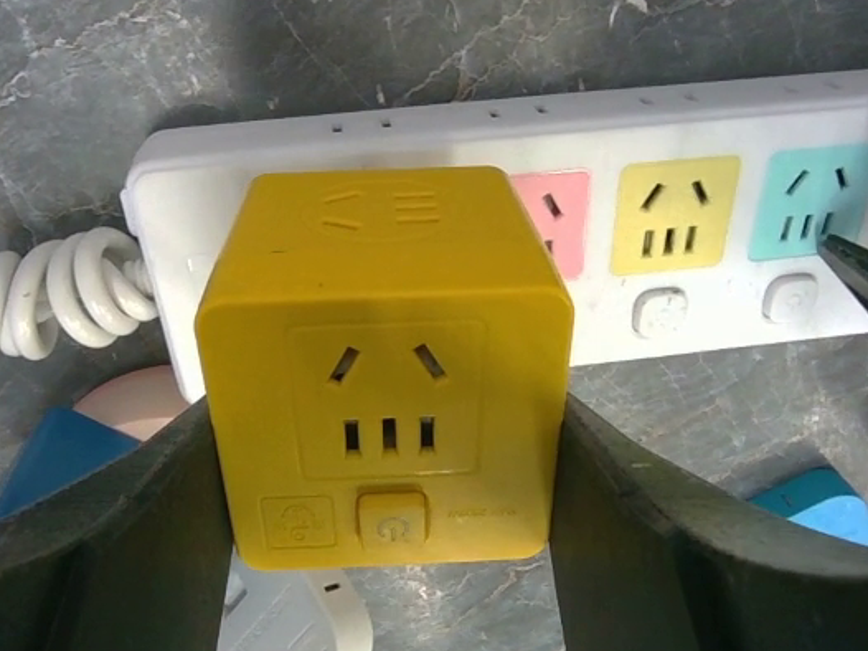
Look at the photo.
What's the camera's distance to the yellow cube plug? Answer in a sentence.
The depth is 4.3 inches.

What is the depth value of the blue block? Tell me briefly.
7.6 inches or so.

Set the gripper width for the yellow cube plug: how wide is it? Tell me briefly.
2.3 inches

